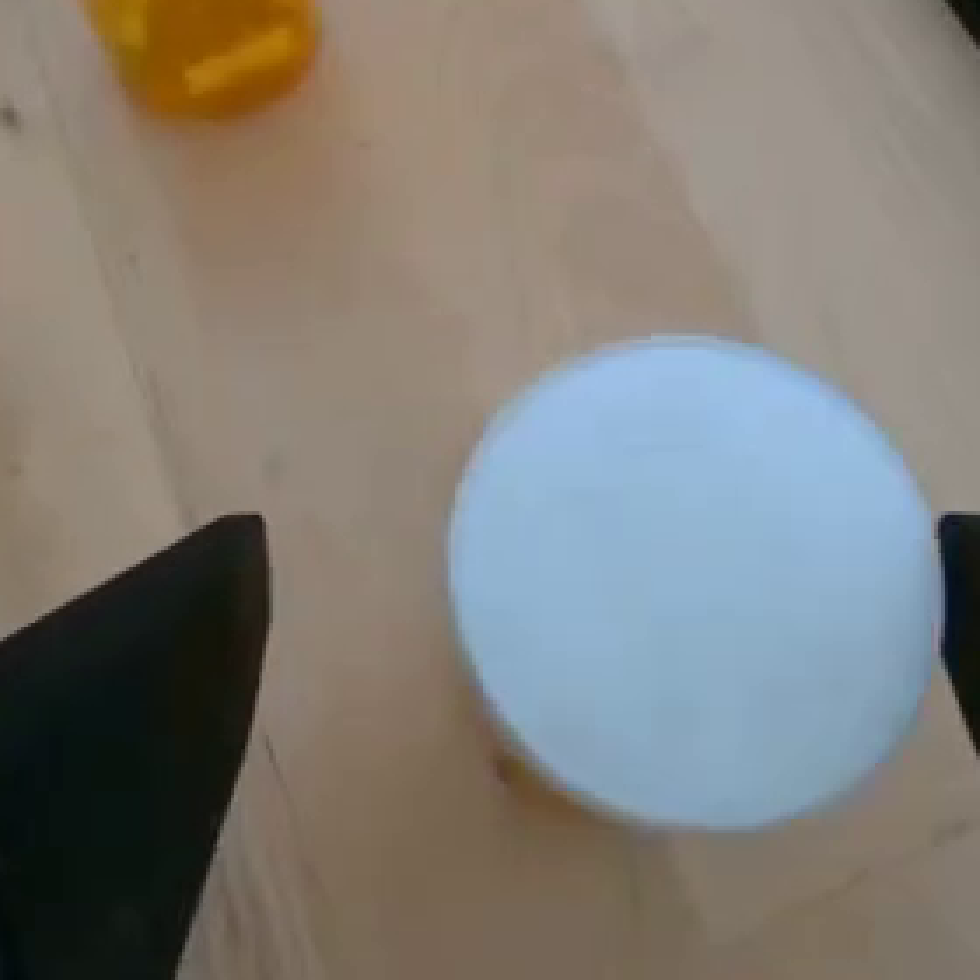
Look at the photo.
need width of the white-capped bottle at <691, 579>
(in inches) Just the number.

1.7

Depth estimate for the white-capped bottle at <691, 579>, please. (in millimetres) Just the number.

100

